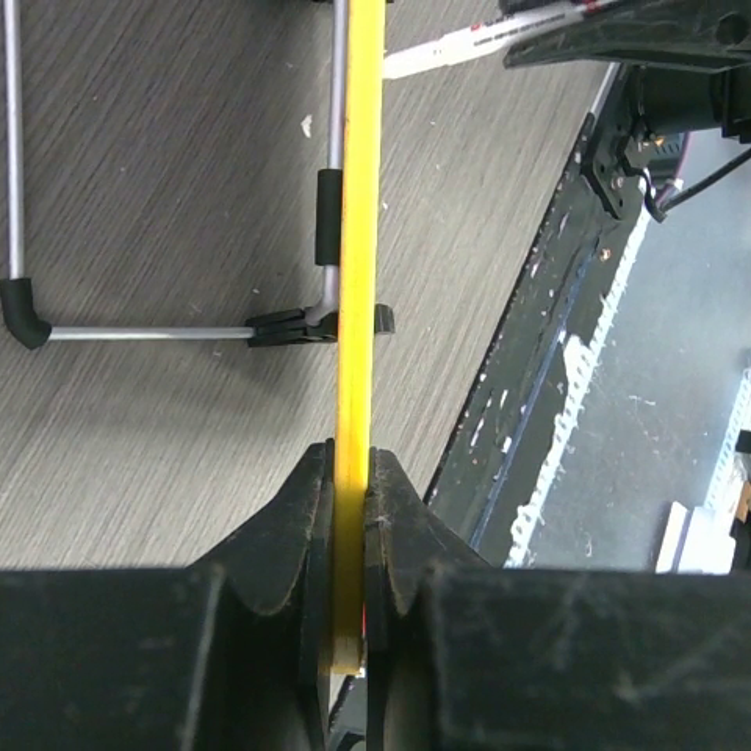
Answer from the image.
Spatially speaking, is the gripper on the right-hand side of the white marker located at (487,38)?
no
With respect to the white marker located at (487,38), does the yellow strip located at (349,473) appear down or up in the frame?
down
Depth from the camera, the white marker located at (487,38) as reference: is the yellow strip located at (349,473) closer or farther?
closer
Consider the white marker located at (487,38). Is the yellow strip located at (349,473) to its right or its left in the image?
left
